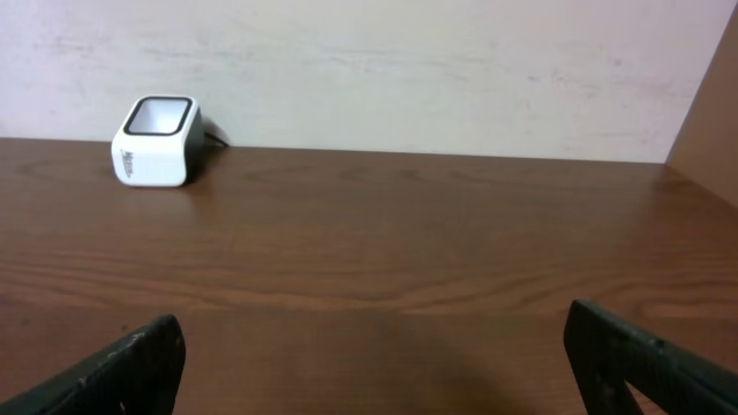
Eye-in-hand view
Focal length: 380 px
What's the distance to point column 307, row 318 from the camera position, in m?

The camera is 0.304 meters from point column 307, row 318.

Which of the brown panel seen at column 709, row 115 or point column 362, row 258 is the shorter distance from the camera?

Point column 362, row 258 sits closer.

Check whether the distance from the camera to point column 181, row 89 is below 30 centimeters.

No

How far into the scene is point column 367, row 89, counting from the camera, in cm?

55.4 centimeters, roughly.

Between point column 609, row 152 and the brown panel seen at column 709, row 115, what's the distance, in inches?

About 5.2 inches.

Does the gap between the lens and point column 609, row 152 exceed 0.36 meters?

Yes

